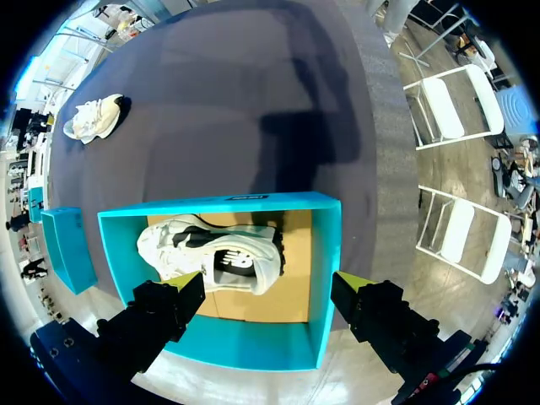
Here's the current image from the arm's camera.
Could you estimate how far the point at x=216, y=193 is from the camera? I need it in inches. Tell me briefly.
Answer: The distance between the lens and the point at x=216, y=193 is 12.7 in.
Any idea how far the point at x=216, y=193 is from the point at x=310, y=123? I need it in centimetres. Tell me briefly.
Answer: Going straight from the point at x=216, y=193 to the point at x=310, y=123 covers 21.7 cm.
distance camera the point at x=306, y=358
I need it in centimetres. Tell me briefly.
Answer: From the viewpoint of this photo, the point at x=306, y=358 is 23.8 cm away.
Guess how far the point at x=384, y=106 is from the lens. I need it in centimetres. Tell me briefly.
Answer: The depth of the point at x=384, y=106 is 27.3 cm.
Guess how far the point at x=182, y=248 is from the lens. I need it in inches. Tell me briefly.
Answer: Along the camera's viewing axis, the point at x=182, y=248 is 9.5 in out.
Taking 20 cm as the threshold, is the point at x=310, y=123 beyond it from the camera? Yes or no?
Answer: Yes
